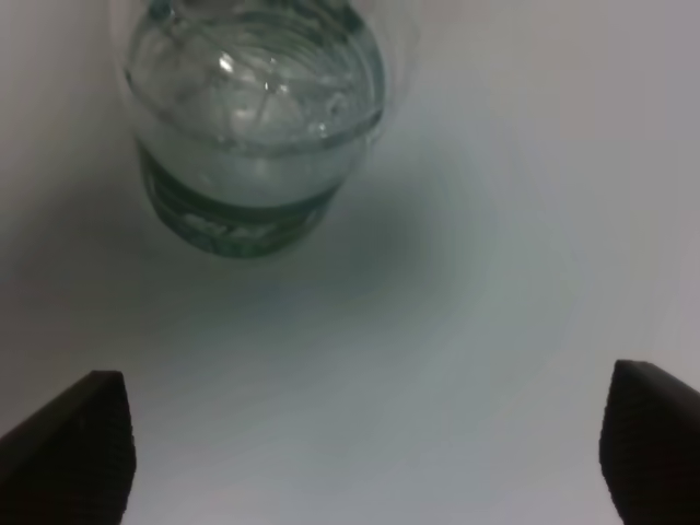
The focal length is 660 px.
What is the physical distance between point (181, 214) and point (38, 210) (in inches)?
1.98

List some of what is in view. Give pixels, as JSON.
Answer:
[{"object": "bottle", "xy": [257, 131]}]

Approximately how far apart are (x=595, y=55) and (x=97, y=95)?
0.23 metres

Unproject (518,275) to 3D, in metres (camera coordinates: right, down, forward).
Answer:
(0.070, 0.005, 0.280)

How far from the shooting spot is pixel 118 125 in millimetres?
262

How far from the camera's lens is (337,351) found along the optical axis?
25.5 centimetres

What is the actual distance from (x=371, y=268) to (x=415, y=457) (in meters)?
0.07

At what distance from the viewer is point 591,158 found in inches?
12.02

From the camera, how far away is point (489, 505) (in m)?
0.25

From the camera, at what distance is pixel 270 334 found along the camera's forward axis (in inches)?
9.91

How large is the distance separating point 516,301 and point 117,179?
0.17 metres

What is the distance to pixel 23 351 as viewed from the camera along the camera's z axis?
0.23m

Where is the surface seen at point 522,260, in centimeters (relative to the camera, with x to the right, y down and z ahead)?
(7.2, -0.1, 28.2)

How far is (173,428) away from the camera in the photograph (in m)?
0.23

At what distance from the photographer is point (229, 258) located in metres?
0.26
